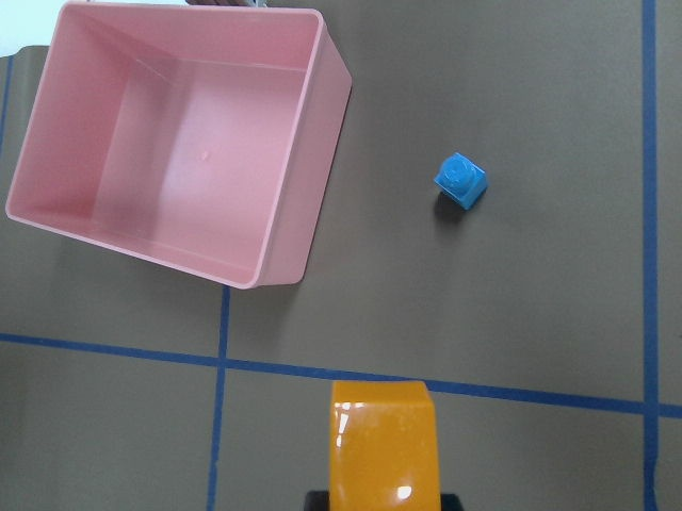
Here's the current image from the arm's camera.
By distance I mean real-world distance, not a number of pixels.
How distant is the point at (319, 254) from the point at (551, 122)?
9.6 in

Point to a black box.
Not in frame

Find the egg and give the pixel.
Not in view

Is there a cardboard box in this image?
No

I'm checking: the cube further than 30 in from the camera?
No

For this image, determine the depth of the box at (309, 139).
17.1 in

